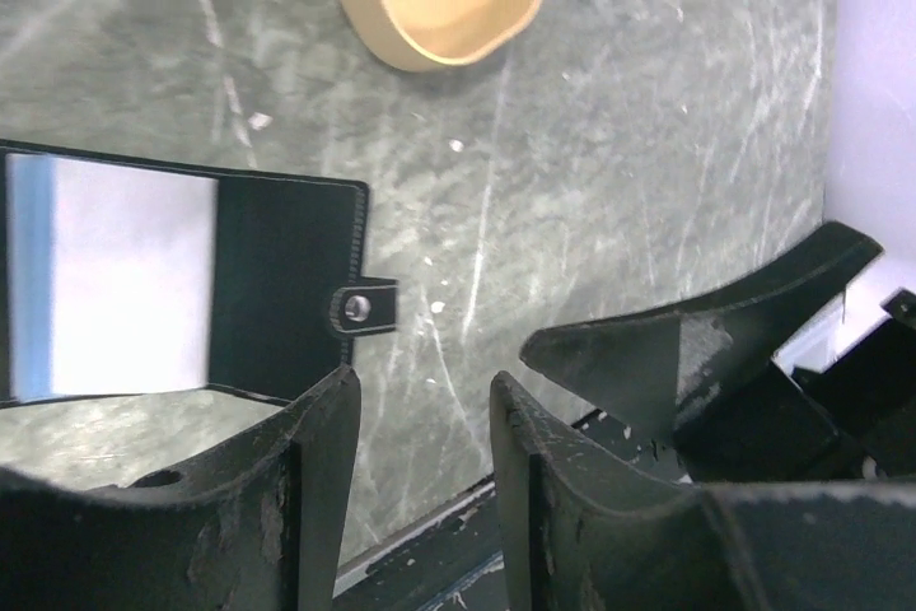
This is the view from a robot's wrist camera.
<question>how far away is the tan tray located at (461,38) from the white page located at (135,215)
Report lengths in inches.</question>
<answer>7.1</answer>
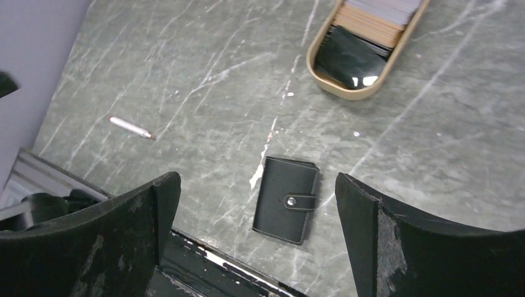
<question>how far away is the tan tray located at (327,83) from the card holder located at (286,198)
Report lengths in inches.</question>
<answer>6.2</answer>
